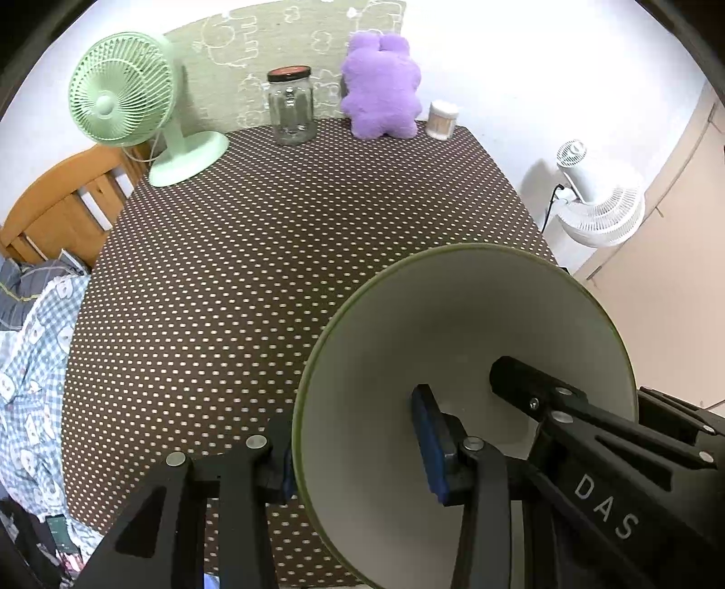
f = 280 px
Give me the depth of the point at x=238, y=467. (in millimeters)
About 61 millimeters.
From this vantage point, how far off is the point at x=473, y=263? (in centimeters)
About 9.5 centimeters.
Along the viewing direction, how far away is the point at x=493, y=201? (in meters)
About 0.366 meters.
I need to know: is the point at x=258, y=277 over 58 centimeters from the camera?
Nope.
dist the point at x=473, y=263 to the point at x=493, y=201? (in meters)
About 0.348 meters.
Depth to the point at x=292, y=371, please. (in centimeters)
About 23.6 centimeters.
